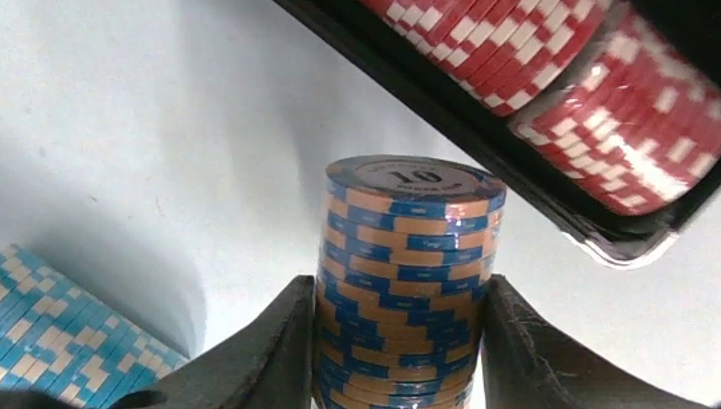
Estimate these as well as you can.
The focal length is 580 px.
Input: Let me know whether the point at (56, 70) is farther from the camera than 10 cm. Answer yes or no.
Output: Yes
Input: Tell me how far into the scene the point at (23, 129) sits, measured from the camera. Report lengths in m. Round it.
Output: Approximately 0.18 m.
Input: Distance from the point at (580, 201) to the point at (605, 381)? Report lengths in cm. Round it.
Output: 8 cm or so.
